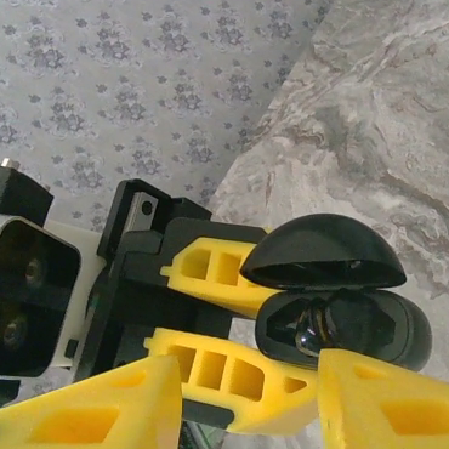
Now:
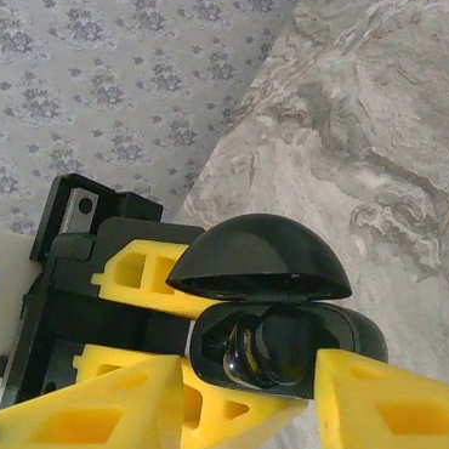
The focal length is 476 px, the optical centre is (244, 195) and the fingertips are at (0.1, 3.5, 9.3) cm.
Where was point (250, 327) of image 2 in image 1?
[320, 307]
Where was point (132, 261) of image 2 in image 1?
[198, 256]
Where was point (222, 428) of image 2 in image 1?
[282, 401]
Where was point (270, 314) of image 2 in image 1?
[334, 298]
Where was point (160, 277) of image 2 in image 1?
[225, 269]
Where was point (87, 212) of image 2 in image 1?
[149, 214]
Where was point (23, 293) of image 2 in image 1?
[91, 284]
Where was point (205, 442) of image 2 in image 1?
[266, 413]
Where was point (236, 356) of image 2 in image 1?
[308, 331]
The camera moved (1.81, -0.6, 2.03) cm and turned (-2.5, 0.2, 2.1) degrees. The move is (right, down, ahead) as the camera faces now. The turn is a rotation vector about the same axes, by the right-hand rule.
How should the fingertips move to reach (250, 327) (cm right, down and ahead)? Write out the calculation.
In image 1: (320, 307)
Lens distortion: small
With the camera's turn undone = (320, 307) rotated by (2.5, -0.2, -2.1) degrees = (321, 282)
Parallax in x = 321 - 250 = 71 px
Pixels from centre = 321 - 244 = 77 px
Depth = (focal length * move right - pixels from centre * move ahead) / parallax = (476 * 1.81 - 77 * 2.03) / 71 = (861.56 - 156.31) / 71 = 705.25 / 71 = 9.9 cm
Right of the camera = (x - centre x) * depth / focal length = (250 - 244) * 9.9 / 476 = 0.1 cm
Down from the camera = (y - centre y) * depth / focal length = (327 - 195) * 9.9 / 476 = 2.7 cm
From the fingertips = (right, down, depth) - fingertips = (0.1, 2.7, 9.9) - (0.1, 3.5, 9.3) = (0.0, -0.8, 0.6) cm
Between the fingers? maybe
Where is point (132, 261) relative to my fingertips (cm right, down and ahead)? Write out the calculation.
In image 1: (198, 256)
Lens distortion: small
With the camera's turn undone = (198, 256) rotated by (2.5, -0.2, -2.1) degrees = (198, 237)
Parallax in x = 198 - 132 = 66 px
Pixels from centre = 198 - 244 = -46 px
Depth = (focal length * move right - pixels from centre * move ahead) / parallax = (476 * 1.81 - (-46) * 2.03) / 66 = (861.56 - (-93.38)) / 66 = 954.94 / 66 = 14.5 cm
Right of the camera = (x - centre x) * depth / focal length = (132 - 244) * 14.5 / 476 = -3.4 cm
Down from the camera = (y - centre y) * depth / focal length = (261 - 195) * 14.5 / 476 = 2.0 cm
From the fingertips = (right, down, depth) - fingertips = (-3.4, 2.0, 14.5) - (0.1, 3.5, 9.3) = (-3.5, -1.5, 5.2) cm
Between the fingers? no
